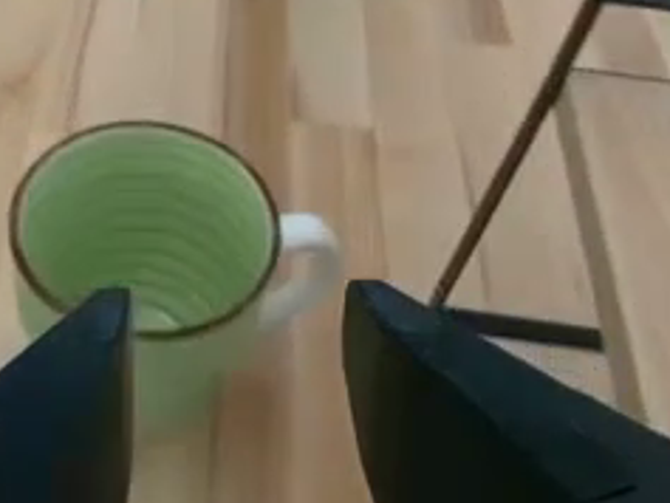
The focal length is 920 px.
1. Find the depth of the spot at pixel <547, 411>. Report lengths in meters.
Close to 0.078 meters.
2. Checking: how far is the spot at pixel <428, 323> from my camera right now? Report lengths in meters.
About 0.097 meters from the camera.
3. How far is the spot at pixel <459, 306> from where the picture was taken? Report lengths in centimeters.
43.5 centimeters from the camera.
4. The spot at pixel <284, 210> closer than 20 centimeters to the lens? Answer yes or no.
No
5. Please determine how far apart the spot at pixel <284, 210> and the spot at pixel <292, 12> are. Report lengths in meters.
Estimated: 0.152 meters.
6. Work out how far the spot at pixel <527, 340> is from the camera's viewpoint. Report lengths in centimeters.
43.1 centimeters, roughly.
